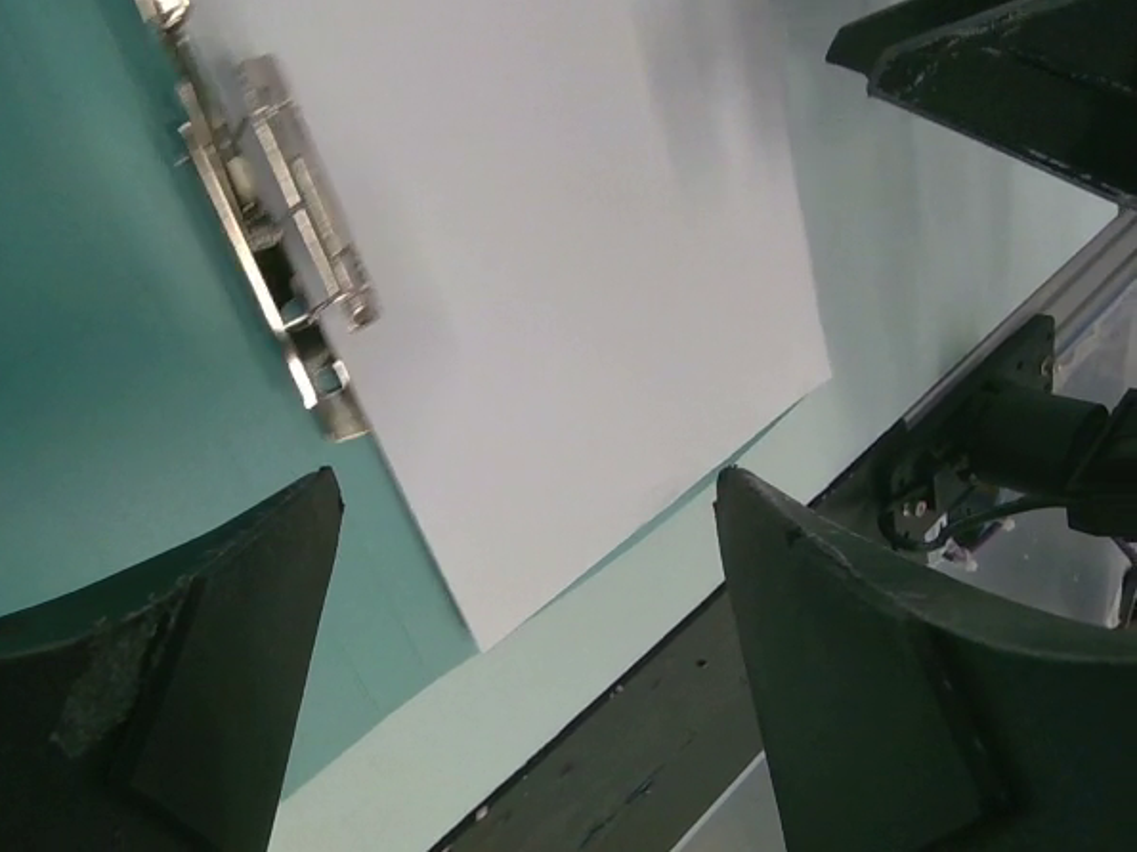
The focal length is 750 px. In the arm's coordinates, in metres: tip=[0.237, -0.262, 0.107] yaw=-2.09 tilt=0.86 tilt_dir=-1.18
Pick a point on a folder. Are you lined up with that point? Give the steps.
Folder: pixel (50, 316)
Where the gripper would land if lowered straight down: (349, 402)
Offset right in the image ≈ -0.073 m
Offset up in the image ≈ 0.032 m
Image right, in the arm's axes = (cos(yaw), sin(yaw)) = (cos(-2.09), sin(-2.09)) = (-0.496, -0.868)
Image up, in the arm's axes = (-sin(yaw), cos(yaw)) = (0.868, -0.496)
Move = offset right × image right + offset up × image up = -0.073 × (-0.496, -0.868) + 0.032 × (0.868, -0.496) = (0.064, 0.047) m
Target = tip + move = (0.237, -0.262) + (0.064, 0.047) = (0.301, -0.215) m
Length of the move = √(0.064² + 0.047²) = 0.079 m
Lined up (within 0.02 m)? 0.079 ≥ 0.02, so no
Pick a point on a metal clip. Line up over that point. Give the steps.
Metal clip: pixel (270, 220)
Where the gripper would land if lowered straight down: (349, 402)
Offset right in the image ≈ -0.020 m
Offset up in the image ≈ 0.053 m
Image right, in the arm's axes = (cos(yaw), sin(yaw)) = (cos(-2.09), sin(-2.09)) = (-0.496, -0.868)
Image up, in the arm's axes = (-sin(yaw), cos(yaw)) = (0.868, -0.496)
Move = offset right × image right + offset up × image up = -0.020 × (-0.496, -0.868) + 0.053 × (0.868, -0.496) = (0.056, -0.009) m
Target = tip + move = (0.237, -0.262) + (0.056, -0.009) = (0.293, -0.271) m
Length of the move = √(0.056² + (-0.009)²) = 0.057 m
Lined up before the move (within 0.02 m)? 0.057 ≥ 0.02, so no
